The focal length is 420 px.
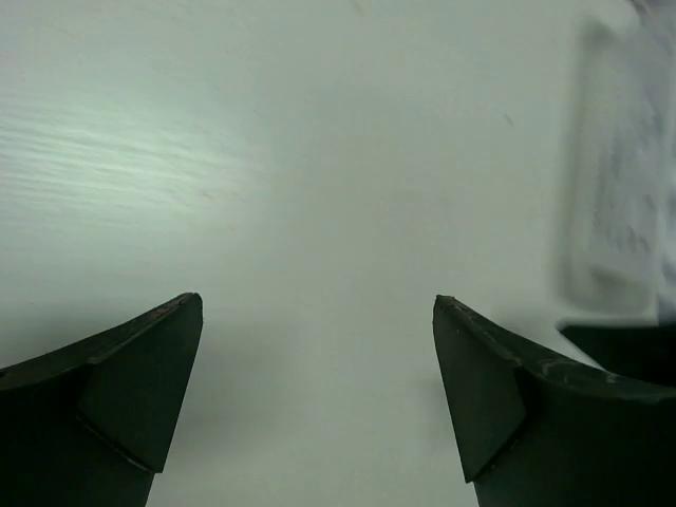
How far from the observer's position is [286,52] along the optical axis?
0.962 ft

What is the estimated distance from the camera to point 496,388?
9.1 centimetres

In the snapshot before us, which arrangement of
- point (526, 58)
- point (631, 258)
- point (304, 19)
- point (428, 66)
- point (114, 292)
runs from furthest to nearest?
point (631, 258)
point (526, 58)
point (428, 66)
point (304, 19)
point (114, 292)

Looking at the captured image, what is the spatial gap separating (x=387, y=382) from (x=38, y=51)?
0.327m

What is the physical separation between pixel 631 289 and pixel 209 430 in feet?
1.915

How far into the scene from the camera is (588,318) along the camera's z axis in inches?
20.38

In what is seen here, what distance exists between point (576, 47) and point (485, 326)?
1.688 ft

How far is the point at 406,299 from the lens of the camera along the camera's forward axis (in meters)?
0.360

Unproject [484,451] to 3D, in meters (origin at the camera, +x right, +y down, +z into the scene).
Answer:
(0.037, 0.047, 0.099)

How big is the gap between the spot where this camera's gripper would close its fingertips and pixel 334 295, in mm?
174

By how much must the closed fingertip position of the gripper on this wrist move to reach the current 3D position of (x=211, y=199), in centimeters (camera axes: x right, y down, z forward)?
(-7.2, -5.5, 12.2)

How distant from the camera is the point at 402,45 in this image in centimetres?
34.6

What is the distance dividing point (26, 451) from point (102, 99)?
22.5cm

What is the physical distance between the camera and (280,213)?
11.67 inches

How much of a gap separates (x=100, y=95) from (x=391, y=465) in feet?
1.160

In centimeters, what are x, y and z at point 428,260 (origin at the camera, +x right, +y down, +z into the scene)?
(8.8, 0.3, 37.2)

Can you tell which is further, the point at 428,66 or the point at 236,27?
the point at 428,66

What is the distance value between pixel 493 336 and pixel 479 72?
0.369 m

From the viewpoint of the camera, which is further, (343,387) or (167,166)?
(343,387)

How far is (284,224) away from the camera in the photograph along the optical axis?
29.8cm

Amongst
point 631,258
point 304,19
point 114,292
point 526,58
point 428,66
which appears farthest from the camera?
point 631,258

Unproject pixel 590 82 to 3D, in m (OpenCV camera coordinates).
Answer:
(0.316, -0.211, 0.496)

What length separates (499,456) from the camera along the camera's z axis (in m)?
0.090

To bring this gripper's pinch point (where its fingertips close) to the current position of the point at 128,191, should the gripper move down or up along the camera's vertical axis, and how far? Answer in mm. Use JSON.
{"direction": "up", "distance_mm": 56}

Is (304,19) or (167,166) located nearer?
(167,166)

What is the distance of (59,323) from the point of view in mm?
230

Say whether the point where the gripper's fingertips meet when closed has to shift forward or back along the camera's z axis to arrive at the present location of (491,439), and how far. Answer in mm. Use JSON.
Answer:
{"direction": "back", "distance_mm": 55}
